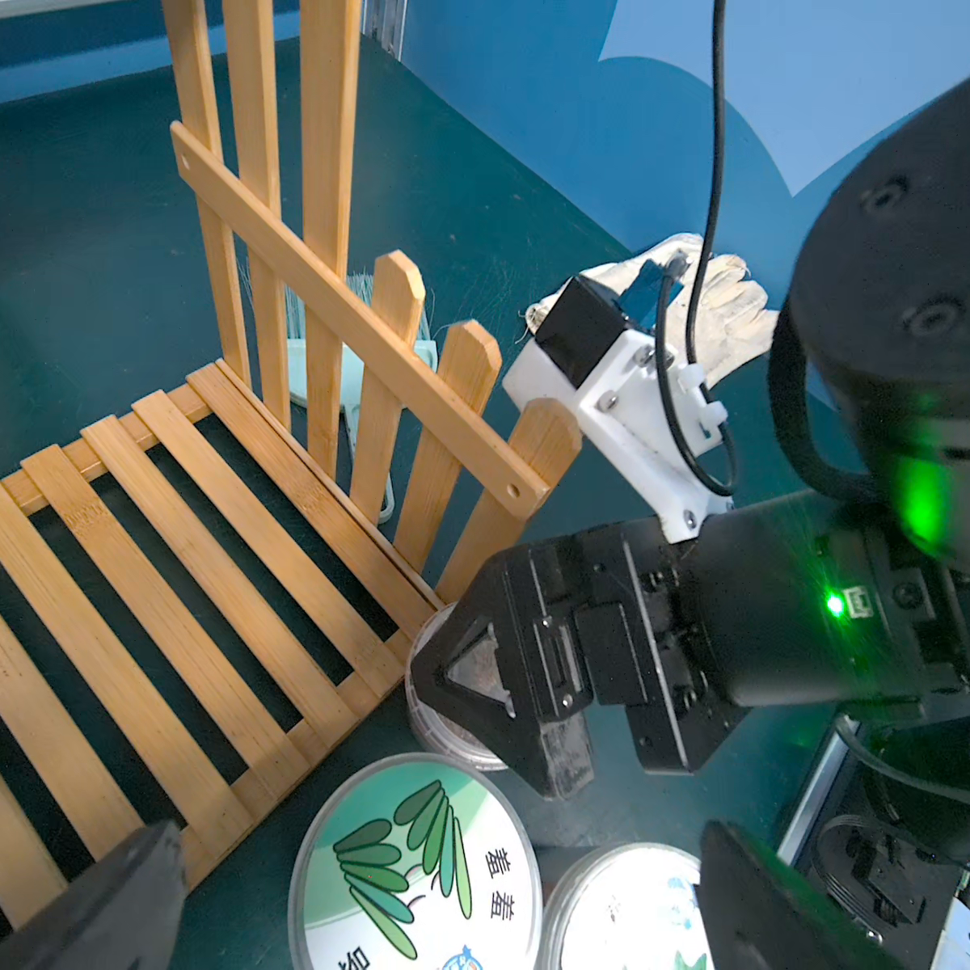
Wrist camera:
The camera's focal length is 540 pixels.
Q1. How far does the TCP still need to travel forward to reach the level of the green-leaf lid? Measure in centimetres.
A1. 4.9

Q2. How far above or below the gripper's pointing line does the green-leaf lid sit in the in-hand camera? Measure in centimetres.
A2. down by 8.4

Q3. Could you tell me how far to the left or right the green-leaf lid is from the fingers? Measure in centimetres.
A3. left by 0.9

